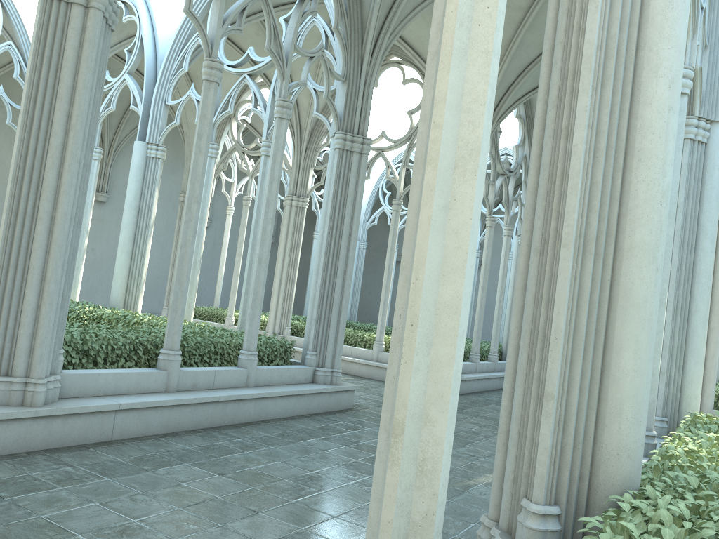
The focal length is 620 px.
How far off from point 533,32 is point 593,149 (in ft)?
34.2

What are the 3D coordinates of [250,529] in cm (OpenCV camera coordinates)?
(-72, 171, 410)

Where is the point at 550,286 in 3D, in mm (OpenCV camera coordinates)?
(877, 79, 2855)

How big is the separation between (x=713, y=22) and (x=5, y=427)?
26.2ft

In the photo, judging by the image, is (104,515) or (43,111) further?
(43,111)

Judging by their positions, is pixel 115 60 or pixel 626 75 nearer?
pixel 626 75

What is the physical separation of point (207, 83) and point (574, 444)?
225 inches

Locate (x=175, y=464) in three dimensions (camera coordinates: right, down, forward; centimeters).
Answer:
(-157, 167, 532)

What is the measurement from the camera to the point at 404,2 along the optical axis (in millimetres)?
9312

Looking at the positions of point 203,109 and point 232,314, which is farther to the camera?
point 232,314

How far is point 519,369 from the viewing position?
119 inches

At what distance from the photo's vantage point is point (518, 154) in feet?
52.9

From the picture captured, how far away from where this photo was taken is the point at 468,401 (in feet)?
39.6

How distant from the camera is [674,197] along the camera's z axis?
18.2 feet

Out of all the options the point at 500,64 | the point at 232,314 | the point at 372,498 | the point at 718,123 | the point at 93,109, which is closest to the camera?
the point at 372,498

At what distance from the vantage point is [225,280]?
992 inches

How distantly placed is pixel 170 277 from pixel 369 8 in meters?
10.7

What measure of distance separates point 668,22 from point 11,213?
498 cm

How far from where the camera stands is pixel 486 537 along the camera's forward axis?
3.07 meters

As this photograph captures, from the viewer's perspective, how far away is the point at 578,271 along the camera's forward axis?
9.07 ft

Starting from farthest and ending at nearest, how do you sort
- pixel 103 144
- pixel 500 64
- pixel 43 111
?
pixel 103 144
pixel 500 64
pixel 43 111

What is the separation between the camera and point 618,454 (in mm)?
2756

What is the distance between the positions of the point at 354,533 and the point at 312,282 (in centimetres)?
545
